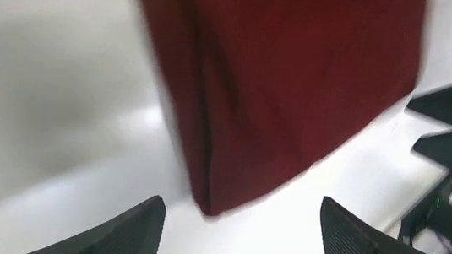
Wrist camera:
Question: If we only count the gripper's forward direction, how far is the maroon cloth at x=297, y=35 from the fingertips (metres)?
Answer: about 0.090 m

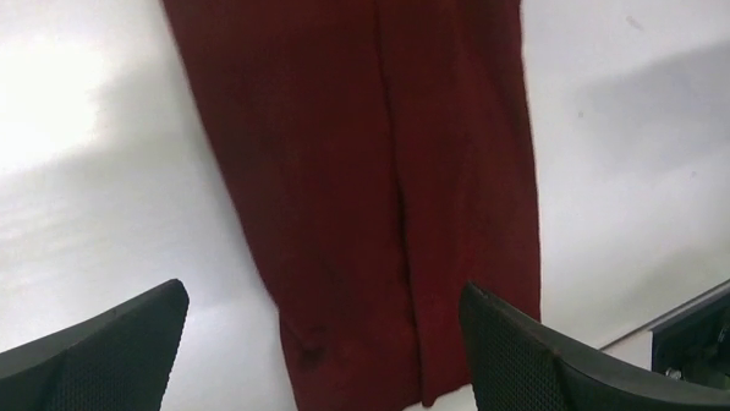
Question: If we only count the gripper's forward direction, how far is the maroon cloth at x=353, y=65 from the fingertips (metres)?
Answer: about 0.140 m

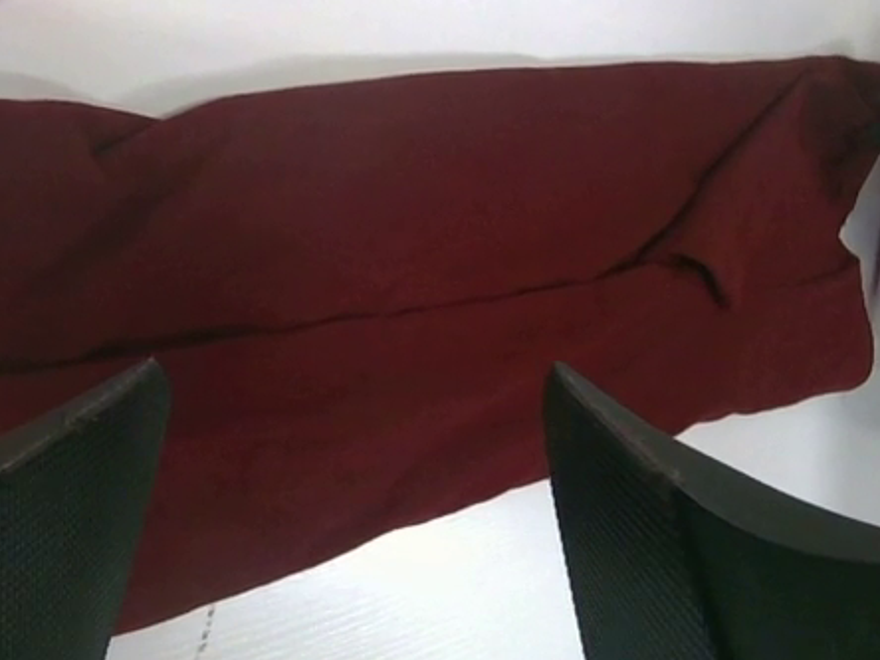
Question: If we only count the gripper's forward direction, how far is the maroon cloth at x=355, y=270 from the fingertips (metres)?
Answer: about 0.118 m

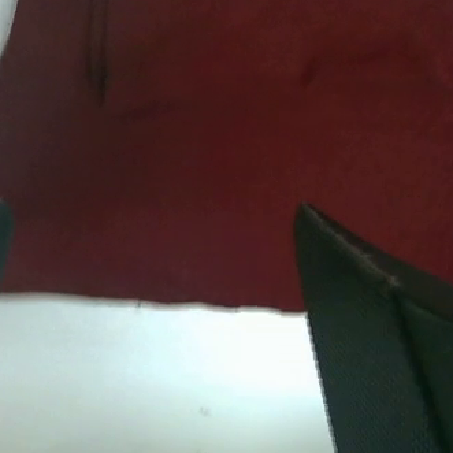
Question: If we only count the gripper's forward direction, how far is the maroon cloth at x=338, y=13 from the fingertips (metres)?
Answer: about 0.138 m

